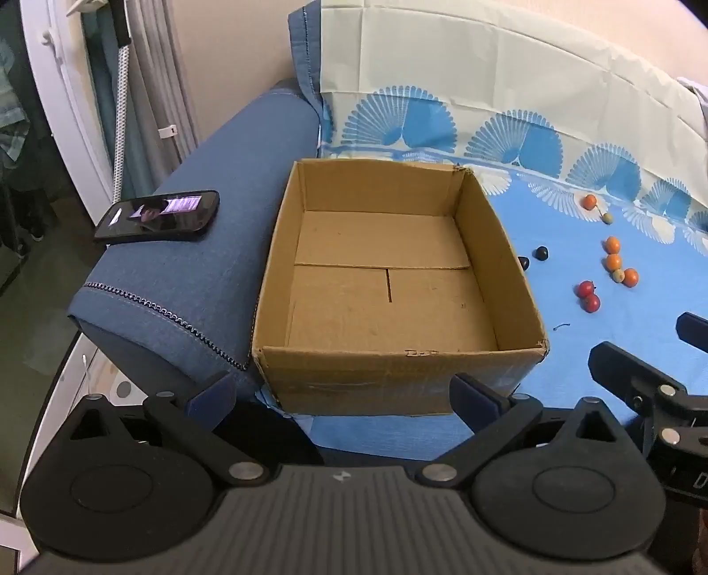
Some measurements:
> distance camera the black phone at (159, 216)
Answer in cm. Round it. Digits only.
32
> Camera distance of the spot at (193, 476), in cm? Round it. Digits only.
5
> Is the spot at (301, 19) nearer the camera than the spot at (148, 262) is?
No.
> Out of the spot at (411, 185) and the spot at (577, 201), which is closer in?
spot at (411, 185)
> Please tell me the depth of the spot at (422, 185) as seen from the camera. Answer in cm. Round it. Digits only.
50
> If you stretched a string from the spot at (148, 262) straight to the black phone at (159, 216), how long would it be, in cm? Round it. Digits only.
6
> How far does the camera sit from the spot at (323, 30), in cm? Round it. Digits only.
55
